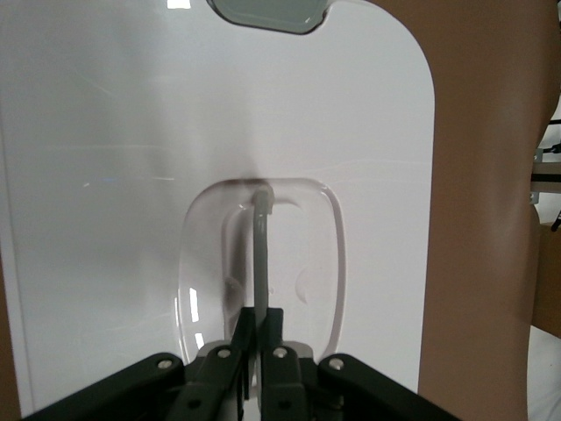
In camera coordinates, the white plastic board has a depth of 17.7 centimetres.
